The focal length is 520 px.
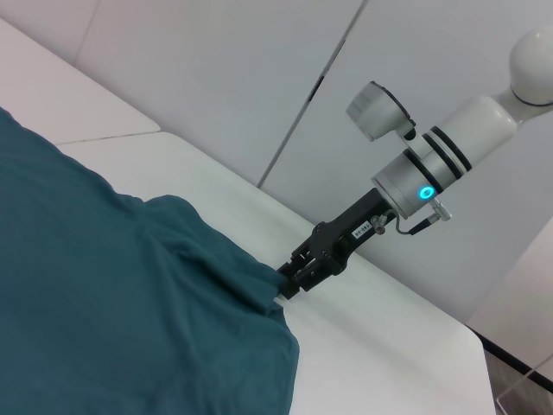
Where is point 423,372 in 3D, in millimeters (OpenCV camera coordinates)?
(169, 178, 584)

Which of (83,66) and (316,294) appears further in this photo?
(83,66)

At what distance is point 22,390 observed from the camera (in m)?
0.31

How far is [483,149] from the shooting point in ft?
1.60

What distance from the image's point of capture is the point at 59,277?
1.337 ft

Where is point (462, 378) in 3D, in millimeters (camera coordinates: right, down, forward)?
(224, 196, 620)

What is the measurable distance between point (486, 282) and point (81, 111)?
2.039 ft

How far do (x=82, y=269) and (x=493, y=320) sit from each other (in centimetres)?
233.1

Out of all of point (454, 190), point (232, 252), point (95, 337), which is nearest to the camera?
point (95, 337)

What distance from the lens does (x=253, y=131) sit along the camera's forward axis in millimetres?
821

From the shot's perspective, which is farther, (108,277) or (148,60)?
(148,60)

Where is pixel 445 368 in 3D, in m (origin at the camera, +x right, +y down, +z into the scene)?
(0.204, 0.185, 0.620)

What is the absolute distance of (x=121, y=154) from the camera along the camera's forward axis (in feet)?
2.21

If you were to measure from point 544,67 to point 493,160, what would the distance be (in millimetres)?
281

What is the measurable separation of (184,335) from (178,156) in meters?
0.40

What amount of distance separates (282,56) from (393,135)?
200 millimetres

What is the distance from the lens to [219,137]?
84.0 centimetres

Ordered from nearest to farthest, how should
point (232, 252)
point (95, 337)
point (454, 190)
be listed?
point (95, 337) → point (232, 252) → point (454, 190)

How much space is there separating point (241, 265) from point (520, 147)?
0.43 meters

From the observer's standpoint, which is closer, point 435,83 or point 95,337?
point 95,337

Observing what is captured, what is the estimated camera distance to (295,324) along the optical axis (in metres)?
0.53

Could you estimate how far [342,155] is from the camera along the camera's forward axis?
786 millimetres

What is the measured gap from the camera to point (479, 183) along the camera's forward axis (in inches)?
29.11
